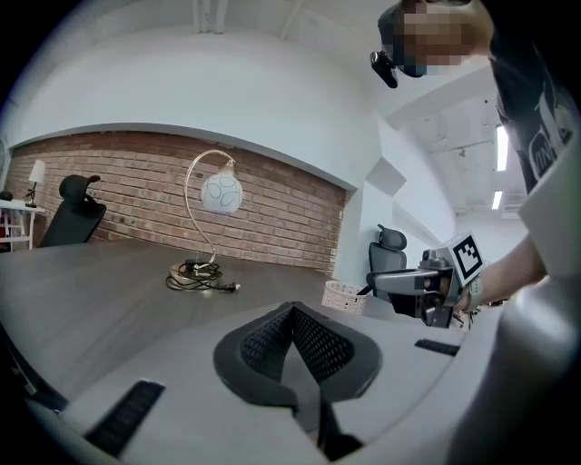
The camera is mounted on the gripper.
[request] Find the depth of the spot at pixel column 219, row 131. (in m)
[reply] Roughly 0.616 m from the viewpoint.
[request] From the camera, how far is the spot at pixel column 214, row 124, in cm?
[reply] 60.3 cm or so.
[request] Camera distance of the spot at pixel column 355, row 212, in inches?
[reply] 38.6 in or so.
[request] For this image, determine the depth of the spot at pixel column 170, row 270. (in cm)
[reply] Estimated at 29.9 cm.
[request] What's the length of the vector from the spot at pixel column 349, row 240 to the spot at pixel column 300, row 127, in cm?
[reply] About 88.2 cm.
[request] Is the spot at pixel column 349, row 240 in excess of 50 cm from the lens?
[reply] Yes.
